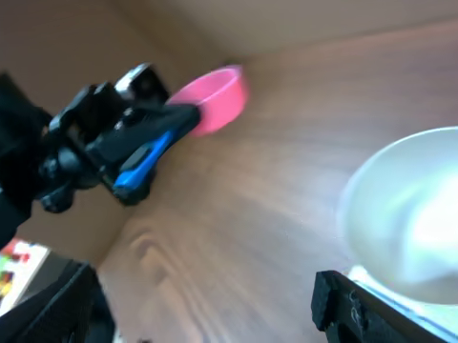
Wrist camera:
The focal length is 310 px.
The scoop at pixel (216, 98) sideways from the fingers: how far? Right by 5mm.
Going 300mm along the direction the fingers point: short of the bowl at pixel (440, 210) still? Nope.
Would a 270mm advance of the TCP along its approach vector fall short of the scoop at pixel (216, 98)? Nope.
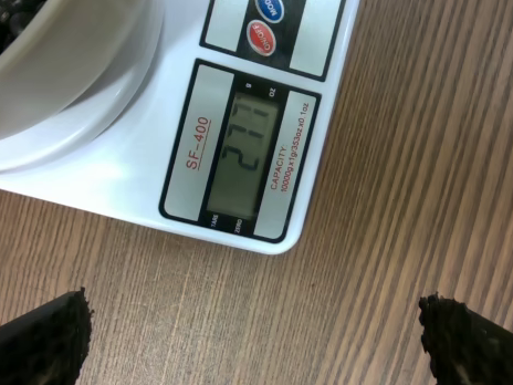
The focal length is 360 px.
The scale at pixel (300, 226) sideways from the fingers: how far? Right by 16mm.
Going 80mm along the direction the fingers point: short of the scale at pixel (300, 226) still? Nope.
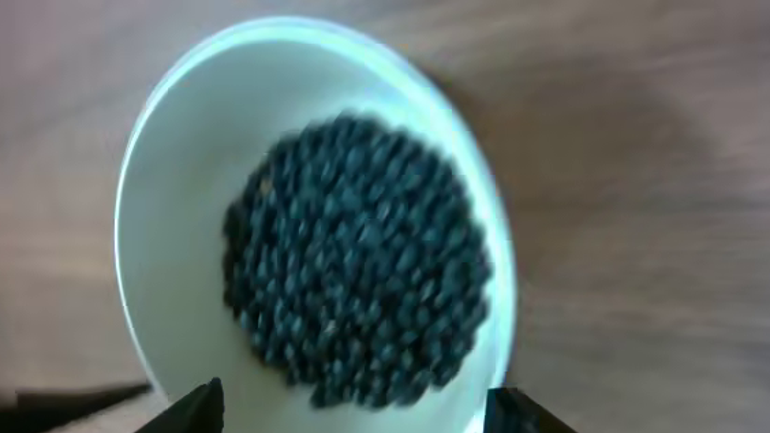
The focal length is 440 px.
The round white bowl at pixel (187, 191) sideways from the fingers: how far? Left by 86mm.
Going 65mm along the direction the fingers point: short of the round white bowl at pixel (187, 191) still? Yep.
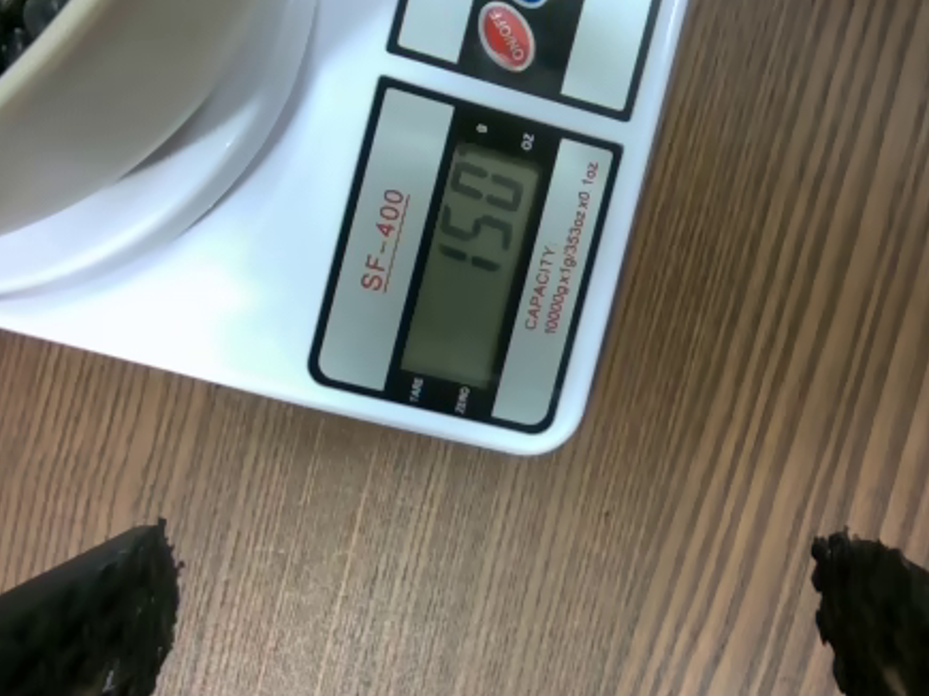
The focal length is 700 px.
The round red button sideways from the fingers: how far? Left by 1mm.
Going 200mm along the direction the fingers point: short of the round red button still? Nope.
